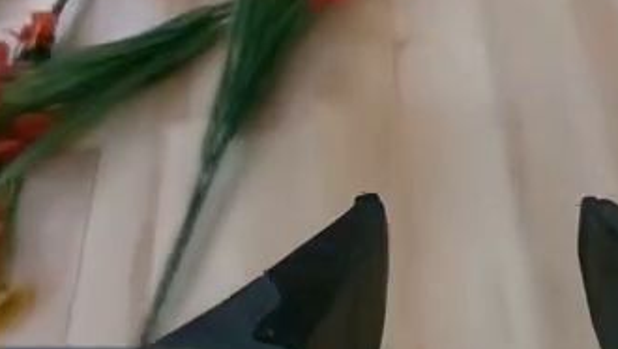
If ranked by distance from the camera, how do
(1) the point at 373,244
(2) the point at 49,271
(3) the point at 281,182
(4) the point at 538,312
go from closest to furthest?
(1) the point at 373,244 → (4) the point at 538,312 → (3) the point at 281,182 → (2) the point at 49,271

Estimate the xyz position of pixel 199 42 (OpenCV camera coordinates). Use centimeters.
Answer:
(-6.1, -7.6, 36.0)

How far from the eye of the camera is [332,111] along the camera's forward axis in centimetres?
30.7

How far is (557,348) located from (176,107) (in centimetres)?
23.8

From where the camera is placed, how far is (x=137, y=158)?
1.162 feet

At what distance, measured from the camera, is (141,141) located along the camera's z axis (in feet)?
1.175

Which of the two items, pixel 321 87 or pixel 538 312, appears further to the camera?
pixel 321 87

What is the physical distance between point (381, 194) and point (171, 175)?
12.0 centimetres

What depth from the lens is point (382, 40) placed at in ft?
1.019

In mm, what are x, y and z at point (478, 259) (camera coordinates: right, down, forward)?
(69, 35, 243)

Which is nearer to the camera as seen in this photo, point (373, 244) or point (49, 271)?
point (373, 244)

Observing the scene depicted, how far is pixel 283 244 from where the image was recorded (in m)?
0.290

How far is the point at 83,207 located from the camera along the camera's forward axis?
356 mm

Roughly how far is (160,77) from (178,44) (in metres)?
0.025

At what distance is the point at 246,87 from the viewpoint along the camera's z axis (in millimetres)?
320

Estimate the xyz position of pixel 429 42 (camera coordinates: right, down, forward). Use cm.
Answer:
(6.1, -6.6, 29.7)

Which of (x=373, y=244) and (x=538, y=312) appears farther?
(x=538, y=312)

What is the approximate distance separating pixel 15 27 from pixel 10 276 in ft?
0.637

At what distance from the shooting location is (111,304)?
32.0 centimetres

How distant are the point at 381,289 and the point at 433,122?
191 millimetres

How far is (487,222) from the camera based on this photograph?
24.7 cm

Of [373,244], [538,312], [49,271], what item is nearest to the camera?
[373,244]

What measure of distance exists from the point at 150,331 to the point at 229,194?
70 mm
